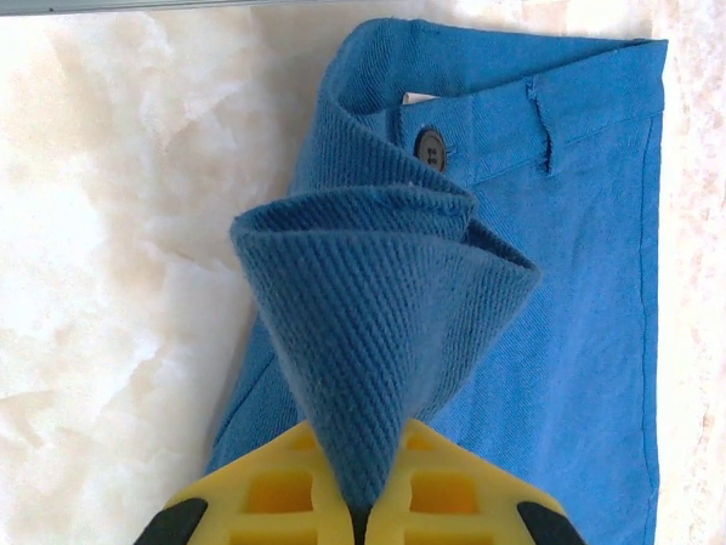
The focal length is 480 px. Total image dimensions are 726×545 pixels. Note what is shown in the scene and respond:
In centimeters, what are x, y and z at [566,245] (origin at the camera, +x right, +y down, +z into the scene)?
(11.2, -1.5, 26.3)

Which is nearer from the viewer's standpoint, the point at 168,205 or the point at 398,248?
the point at 398,248

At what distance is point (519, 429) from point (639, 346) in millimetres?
134

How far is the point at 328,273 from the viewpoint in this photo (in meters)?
0.07

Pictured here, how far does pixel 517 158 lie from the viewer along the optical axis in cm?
22.9

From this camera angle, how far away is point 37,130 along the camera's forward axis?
0.426 feet

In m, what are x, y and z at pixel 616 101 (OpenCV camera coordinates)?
(0.140, -0.095, 0.264)

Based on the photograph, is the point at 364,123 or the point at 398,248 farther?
the point at 364,123

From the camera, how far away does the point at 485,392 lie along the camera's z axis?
242mm

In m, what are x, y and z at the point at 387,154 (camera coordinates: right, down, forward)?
(0.006, -0.027, 0.110)

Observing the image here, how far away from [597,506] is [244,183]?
328 mm

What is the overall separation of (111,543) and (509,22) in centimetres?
26.6

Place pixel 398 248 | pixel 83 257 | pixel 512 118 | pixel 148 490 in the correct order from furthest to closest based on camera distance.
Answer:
pixel 512 118 → pixel 148 490 → pixel 83 257 → pixel 398 248

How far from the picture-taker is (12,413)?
0.450 feet

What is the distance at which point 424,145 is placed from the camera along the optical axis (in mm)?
183

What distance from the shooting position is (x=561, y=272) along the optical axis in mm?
263

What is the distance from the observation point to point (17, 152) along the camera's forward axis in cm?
12.8

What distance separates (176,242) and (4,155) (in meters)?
0.05

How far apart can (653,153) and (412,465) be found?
0.30m

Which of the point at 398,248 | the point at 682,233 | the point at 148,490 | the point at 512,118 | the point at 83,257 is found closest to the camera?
the point at 398,248

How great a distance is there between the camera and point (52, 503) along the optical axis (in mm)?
146

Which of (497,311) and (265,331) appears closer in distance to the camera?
(497,311)

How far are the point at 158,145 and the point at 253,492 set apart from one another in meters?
0.12
